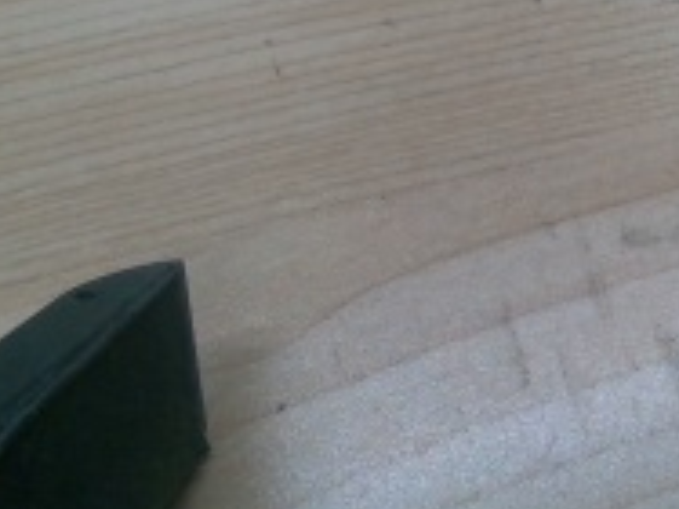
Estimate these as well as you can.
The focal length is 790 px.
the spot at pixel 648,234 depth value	10.2 centimetres
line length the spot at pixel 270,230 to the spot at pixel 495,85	4.0 centimetres
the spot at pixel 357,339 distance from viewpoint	10.4 centimetres
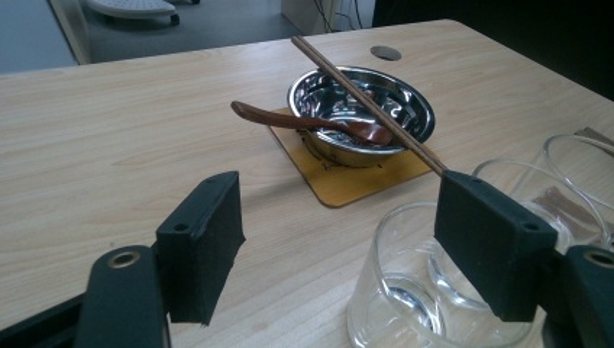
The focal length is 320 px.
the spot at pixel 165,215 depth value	24.1 centimetres
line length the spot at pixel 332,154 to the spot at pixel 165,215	14.6 centimetres
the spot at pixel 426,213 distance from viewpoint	17.6 centimetres
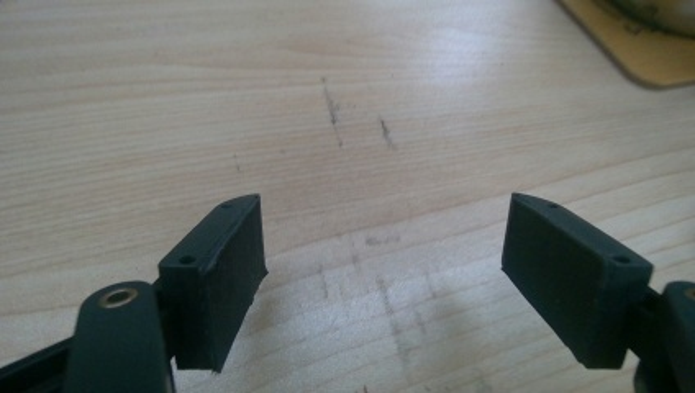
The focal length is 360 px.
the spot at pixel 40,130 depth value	14.4 centimetres
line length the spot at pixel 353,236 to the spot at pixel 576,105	13.1 centimetres
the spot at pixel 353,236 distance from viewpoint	12.9 centimetres
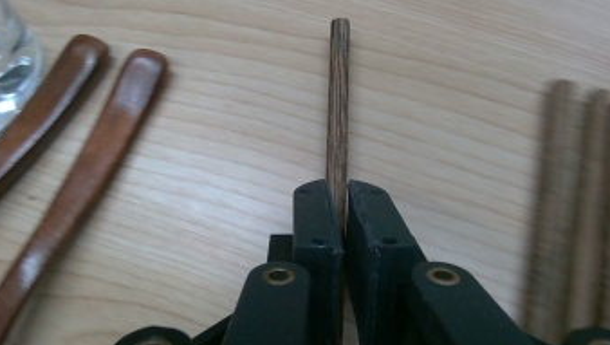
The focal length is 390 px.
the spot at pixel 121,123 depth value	12.8 centimetres
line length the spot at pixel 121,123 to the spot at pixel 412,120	9.6 centimetres
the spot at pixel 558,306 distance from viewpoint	10.2 centimetres
